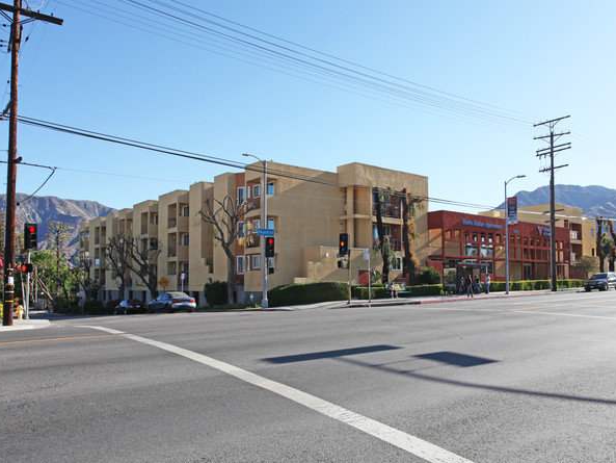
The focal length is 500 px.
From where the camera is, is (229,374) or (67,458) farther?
(229,374)

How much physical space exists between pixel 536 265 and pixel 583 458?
195 feet

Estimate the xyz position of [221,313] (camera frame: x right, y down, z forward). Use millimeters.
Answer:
(-4287, 4082, 25079)

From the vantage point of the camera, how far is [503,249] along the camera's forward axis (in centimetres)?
5441

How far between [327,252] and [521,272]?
29.0m

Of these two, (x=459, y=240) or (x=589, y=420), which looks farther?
(x=459, y=240)

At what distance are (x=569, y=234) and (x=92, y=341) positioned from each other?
64269 millimetres

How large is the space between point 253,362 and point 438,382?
10.8 ft

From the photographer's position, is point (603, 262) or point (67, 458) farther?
point (603, 262)

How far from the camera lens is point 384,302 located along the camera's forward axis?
3240 cm

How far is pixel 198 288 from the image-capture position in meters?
45.6

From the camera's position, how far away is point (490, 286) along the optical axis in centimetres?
4629

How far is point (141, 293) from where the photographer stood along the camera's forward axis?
56.5 meters

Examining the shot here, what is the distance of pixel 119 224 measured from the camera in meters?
64.2

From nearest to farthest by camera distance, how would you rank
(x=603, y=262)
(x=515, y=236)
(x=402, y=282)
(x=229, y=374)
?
(x=229, y=374) → (x=402, y=282) → (x=515, y=236) → (x=603, y=262)

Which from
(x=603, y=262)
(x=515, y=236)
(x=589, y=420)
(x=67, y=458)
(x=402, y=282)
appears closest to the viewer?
(x=67, y=458)

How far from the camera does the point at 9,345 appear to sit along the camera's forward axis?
11.4m

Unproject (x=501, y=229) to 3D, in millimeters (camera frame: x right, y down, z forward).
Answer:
(20624, -222, 53602)

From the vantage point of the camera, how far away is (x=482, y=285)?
4632 centimetres

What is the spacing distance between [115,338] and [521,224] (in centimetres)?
5138

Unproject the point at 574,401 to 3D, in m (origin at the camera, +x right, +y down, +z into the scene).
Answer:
(3.60, 2.28, 6.76)

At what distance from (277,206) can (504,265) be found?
2892cm

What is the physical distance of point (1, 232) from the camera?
50693mm
